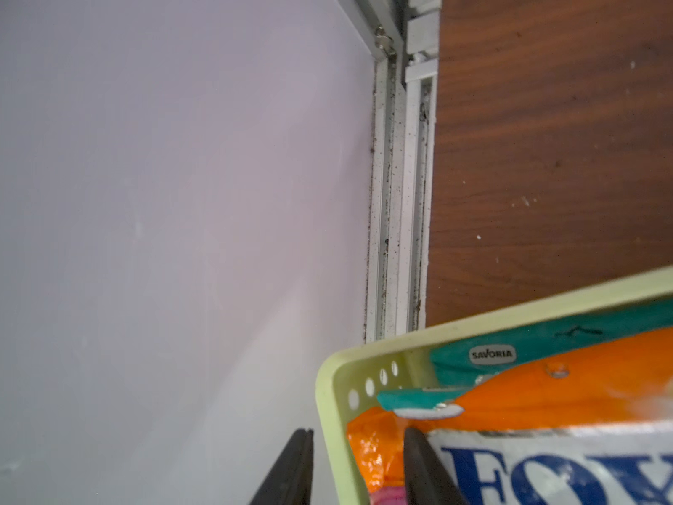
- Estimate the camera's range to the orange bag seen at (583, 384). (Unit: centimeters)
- 7.4 centimeters
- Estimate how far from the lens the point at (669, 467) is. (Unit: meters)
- 0.060 meters
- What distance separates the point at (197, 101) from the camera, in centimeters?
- 12.7 centimeters
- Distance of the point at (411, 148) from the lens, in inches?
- 8.2 inches
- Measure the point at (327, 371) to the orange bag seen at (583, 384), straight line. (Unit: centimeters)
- 9.2 centimeters
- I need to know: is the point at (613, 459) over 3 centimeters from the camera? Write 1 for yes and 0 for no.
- 1
